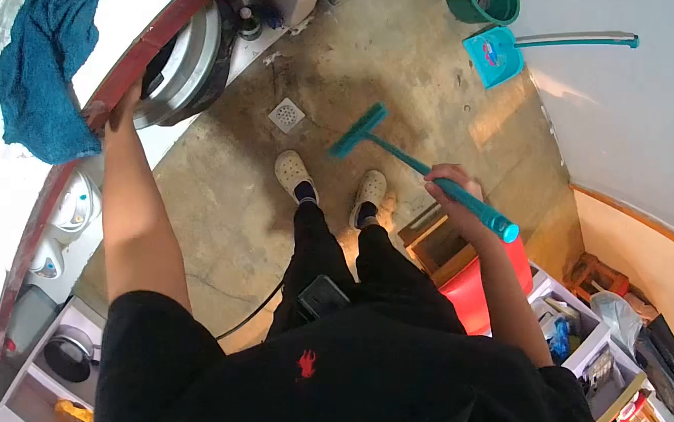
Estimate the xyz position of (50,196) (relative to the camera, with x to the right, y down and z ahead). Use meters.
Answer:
(-0.335, -0.020, 0.250)

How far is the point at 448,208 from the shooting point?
42.5cm

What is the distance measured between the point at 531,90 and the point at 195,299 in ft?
6.565

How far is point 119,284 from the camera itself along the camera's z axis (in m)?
0.226

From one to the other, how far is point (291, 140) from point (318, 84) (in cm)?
23.8

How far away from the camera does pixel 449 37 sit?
44.65 inches

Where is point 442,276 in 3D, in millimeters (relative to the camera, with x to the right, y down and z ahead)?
(357, 216, 991)

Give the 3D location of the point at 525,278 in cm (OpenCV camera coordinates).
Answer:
(65.5, 22.3, 91.0)

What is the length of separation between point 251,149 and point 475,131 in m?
0.983

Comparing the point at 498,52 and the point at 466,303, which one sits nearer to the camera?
the point at 466,303

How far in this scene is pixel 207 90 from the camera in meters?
0.641

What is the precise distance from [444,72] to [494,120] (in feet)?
1.189

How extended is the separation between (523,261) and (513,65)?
0.934 m

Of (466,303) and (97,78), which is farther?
(466,303)

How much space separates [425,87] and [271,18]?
0.663 metres

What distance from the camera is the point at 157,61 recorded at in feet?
1.350

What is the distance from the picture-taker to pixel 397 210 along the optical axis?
52.63 inches

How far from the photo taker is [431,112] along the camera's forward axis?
1209 mm

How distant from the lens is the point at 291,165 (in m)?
1.124

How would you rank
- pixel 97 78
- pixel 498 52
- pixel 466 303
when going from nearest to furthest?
pixel 97 78 → pixel 466 303 → pixel 498 52

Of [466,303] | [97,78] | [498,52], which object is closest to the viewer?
[97,78]

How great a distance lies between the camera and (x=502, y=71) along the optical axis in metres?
1.209
